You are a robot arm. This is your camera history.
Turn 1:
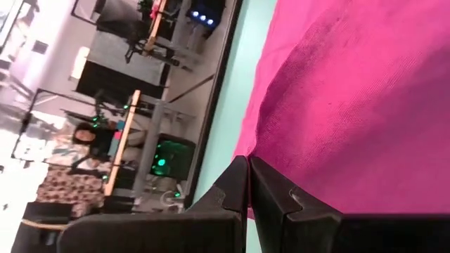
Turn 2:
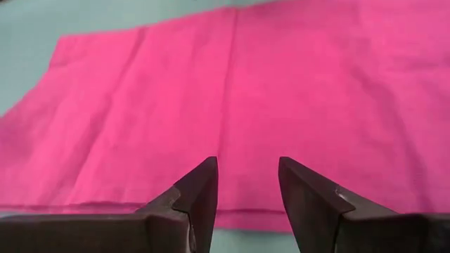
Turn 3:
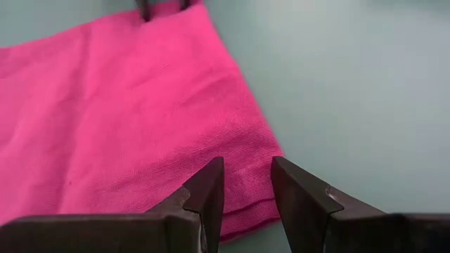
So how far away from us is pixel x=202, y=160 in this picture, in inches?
5.1
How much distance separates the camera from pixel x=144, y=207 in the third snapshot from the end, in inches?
108.8
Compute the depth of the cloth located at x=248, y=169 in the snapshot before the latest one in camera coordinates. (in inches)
5.9
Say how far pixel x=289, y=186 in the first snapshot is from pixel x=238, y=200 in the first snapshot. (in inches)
0.8
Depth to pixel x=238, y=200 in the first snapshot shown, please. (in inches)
2.6
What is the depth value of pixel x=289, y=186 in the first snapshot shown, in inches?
2.9
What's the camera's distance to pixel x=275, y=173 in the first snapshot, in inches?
3.4
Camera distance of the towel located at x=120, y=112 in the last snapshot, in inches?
6.1
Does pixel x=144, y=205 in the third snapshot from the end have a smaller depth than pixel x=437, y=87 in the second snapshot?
no
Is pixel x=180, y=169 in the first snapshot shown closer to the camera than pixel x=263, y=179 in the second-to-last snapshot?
no
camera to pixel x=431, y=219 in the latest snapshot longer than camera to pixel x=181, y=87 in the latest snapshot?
no
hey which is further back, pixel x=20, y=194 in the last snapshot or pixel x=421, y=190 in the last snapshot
pixel x=20, y=194 in the last snapshot
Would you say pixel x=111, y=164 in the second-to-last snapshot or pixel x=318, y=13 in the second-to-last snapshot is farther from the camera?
pixel x=318, y=13 in the second-to-last snapshot
